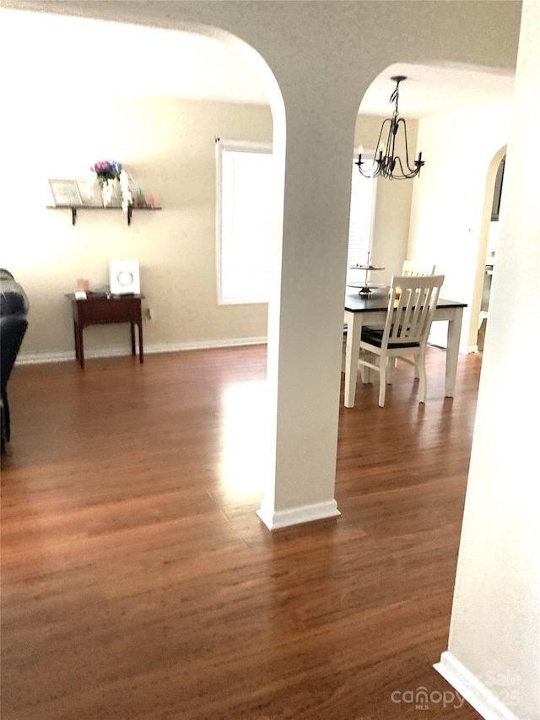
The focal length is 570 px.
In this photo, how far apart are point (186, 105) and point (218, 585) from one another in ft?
15.5

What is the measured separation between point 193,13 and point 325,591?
88.8 inches

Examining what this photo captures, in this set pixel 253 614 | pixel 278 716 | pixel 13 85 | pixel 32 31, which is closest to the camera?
pixel 278 716

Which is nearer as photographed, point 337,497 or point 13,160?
point 337,497

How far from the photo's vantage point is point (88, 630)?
2.05m

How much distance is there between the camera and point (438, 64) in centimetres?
260

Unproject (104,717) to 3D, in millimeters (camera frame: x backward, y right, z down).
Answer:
(-1704, -499, 1075)

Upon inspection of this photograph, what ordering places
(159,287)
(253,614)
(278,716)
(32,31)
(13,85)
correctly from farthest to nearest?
(159,287) > (13,85) > (32,31) > (253,614) > (278,716)

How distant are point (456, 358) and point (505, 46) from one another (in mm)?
2489

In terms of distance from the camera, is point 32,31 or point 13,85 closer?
point 32,31

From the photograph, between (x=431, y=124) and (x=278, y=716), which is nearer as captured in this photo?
(x=278, y=716)

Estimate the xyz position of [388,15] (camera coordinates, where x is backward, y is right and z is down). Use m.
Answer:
(-2.33, 0.49, -1.42)

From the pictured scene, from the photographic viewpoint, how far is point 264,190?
6109 millimetres

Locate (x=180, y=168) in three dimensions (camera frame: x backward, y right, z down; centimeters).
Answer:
(-568, -89, -192)

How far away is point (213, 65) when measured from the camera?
13.6 feet

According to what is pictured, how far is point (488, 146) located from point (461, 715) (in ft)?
17.5

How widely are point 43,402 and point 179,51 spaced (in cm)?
272

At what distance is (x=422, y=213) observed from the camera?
6.65 m

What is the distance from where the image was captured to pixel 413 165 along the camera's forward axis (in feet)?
21.5

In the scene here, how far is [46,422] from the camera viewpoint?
3.99 m

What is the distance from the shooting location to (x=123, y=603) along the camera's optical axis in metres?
2.19

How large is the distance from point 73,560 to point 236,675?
96cm

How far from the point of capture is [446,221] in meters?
6.28
